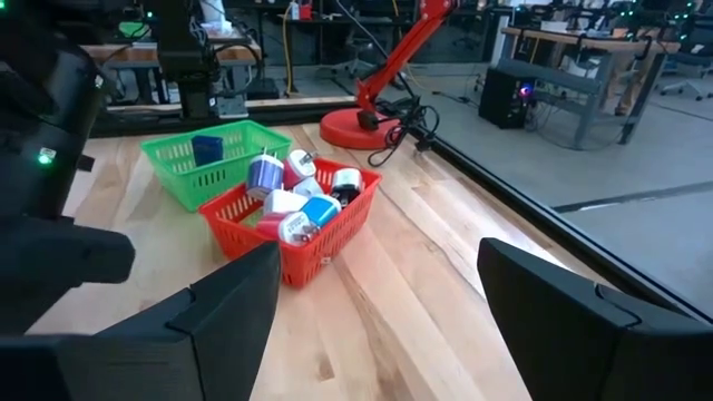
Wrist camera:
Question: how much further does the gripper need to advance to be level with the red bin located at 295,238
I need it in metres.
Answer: Roughly 0.161 metres ahead of the tips.

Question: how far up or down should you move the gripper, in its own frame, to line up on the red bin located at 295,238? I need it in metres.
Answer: You'd move 0.074 metres down.

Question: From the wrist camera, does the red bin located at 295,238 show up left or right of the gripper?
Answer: Left, that's it.

